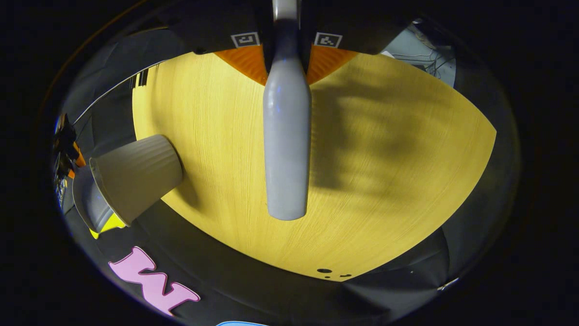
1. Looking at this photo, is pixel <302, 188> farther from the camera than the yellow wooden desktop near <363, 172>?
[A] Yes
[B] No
B
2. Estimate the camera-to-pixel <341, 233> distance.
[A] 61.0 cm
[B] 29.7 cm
B
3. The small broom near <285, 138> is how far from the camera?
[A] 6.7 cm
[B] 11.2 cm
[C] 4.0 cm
B
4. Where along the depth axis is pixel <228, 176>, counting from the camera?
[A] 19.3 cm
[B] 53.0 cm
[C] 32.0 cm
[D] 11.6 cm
C
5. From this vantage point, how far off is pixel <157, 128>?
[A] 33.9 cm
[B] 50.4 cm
A
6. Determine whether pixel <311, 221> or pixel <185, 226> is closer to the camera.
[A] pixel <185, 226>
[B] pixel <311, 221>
B
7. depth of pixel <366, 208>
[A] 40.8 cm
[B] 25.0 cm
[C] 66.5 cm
B
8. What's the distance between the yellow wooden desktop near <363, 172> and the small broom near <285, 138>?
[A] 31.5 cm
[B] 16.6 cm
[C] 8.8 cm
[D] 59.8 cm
B
